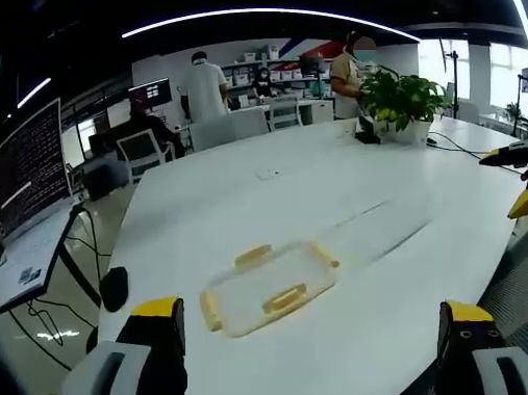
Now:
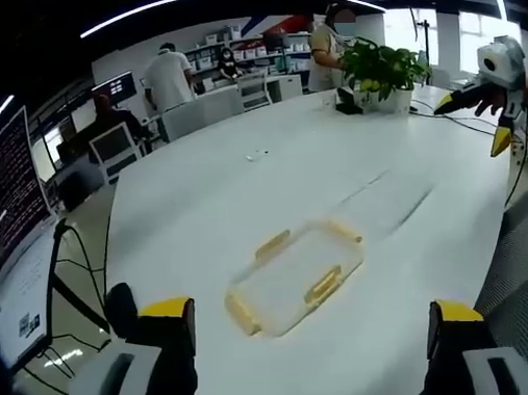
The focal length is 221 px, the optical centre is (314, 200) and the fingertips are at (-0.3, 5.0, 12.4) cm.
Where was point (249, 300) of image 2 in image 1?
[219, 300]
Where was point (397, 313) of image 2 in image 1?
[354, 339]
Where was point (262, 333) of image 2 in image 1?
[222, 331]
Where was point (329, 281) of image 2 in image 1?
[290, 296]
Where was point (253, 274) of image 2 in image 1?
[231, 280]
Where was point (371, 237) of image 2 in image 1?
[349, 263]
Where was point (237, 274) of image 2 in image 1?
[216, 277]
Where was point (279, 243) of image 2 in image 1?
[259, 256]
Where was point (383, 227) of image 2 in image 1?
[366, 255]
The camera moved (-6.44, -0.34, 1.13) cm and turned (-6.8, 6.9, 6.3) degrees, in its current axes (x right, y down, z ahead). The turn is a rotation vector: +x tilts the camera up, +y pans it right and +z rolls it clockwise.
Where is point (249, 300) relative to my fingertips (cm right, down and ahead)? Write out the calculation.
In image 1: (219, 300)
Lens distortion: too large to triangulate
Estimated depth ≈ 25.7 cm
Right of the camera ≈ -8.3 cm
Down from the camera ≈ 12.9 cm
Offset = (right, down, depth) - fingertips = (-8.3, 12.9, 25.7) - (-0.3, 5.0, 12.4) = (-8.0, 7.9, 13.3) cm
Would closing now pinch that exact spot? no
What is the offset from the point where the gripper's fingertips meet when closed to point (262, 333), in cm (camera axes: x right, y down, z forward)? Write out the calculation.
In image 1: (222, 331)
Lens distortion: too large to triangulate
Estimated depth ≈ 22.0 cm
Right of the camera ≈ -6.0 cm
Down from the camera ≈ 15.5 cm
Offset = (right, down, depth) - fingertips = (-6.0, 15.5, 22.0) - (-0.3, 5.0, 12.4) = (-5.7, 10.5, 9.6) cm
Would closing now pinch that exact spot? no
